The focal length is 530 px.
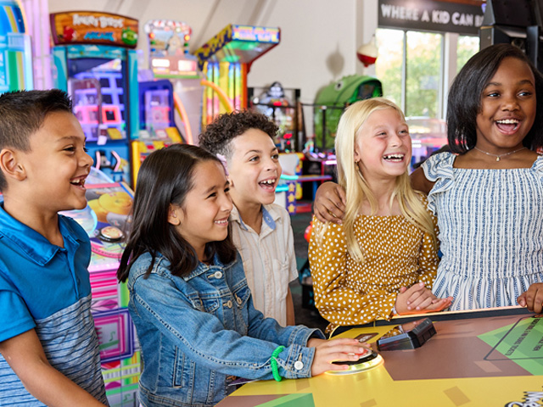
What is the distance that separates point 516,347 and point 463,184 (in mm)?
579

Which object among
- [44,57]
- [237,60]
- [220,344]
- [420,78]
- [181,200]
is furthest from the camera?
[420,78]

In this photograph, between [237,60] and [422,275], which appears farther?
[237,60]

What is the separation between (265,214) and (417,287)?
1.71 ft

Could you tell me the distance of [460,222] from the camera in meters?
1.49

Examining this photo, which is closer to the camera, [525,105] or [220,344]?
[220,344]

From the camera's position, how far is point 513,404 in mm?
803

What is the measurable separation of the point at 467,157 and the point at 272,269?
0.68 meters

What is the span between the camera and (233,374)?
1049 mm

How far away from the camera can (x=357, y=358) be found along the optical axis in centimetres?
101

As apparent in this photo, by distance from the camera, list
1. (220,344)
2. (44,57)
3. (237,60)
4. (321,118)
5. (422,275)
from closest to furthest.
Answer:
(220,344), (422,275), (44,57), (237,60), (321,118)

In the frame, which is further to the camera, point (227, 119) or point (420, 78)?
point (420, 78)

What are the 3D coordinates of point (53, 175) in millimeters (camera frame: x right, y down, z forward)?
(-444, -56, 1078)

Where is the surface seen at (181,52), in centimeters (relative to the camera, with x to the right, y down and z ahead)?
(-101, -169, 593)

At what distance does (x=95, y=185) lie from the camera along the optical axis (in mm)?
2455

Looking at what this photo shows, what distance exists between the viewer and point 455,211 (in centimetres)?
150

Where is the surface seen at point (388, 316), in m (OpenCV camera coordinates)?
(0.30, 0.29, 1.34)

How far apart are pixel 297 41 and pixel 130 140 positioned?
16.8 feet

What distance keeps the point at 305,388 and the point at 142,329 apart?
0.47 meters

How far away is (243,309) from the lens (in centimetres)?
131

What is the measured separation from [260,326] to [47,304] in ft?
1.65

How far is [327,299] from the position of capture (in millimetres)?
1454

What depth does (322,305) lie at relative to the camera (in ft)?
4.80
